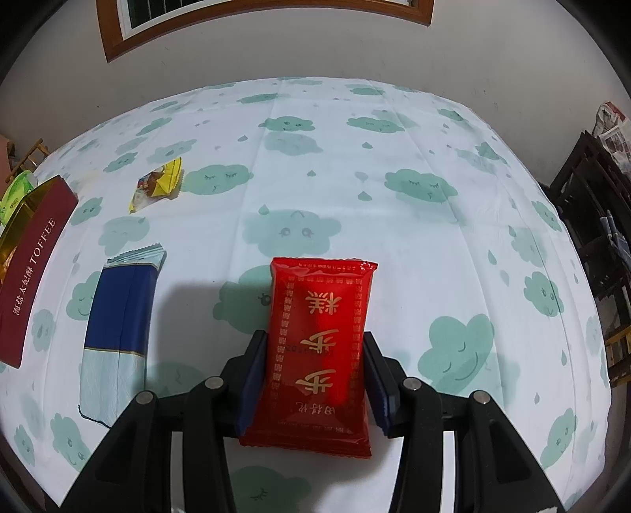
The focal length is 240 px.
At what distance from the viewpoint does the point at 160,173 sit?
0.172m

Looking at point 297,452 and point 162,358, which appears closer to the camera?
point 297,452

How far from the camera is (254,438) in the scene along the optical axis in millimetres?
91

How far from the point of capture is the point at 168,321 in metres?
0.130

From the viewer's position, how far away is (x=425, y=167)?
0.689 ft

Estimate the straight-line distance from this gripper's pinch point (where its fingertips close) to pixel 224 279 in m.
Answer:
0.066

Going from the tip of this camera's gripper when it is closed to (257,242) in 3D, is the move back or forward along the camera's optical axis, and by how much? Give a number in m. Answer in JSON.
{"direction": "forward", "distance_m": 0.029}

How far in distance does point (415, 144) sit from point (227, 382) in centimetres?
28.9

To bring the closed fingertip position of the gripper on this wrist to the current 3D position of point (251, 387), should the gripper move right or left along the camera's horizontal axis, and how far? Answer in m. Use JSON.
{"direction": "left", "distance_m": 0.023}

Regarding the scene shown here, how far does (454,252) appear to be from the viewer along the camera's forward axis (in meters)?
0.158

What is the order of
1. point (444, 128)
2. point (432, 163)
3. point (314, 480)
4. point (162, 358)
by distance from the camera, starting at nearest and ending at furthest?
point (314, 480), point (162, 358), point (432, 163), point (444, 128)

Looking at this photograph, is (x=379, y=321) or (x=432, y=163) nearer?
(x=379, y=321)

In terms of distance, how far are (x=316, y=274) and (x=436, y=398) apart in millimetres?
84

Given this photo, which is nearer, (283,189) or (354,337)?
(354,337)

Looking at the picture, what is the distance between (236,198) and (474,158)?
0.288 metres

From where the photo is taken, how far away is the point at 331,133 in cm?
23.5

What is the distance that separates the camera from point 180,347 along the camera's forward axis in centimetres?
12.2

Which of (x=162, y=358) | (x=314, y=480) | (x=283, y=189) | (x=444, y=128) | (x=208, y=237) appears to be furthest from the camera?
(x=444, y=128)

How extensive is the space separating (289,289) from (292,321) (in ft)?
0.058

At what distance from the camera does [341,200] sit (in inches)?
7.06

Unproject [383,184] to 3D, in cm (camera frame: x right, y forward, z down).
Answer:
(6.3, 19.2, -7.6)

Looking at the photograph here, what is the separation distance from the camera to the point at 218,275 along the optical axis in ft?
0.480

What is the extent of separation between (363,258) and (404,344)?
60 mm

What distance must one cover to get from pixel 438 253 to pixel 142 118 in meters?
0.530

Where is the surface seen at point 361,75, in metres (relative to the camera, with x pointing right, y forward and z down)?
(0.226, 0.804, -0.884)

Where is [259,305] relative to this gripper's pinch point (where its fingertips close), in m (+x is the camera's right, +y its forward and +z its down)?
(-0.030, 0.008, -0.018)

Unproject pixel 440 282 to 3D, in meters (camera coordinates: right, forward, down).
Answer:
(0.087, 0.145, 0.006)
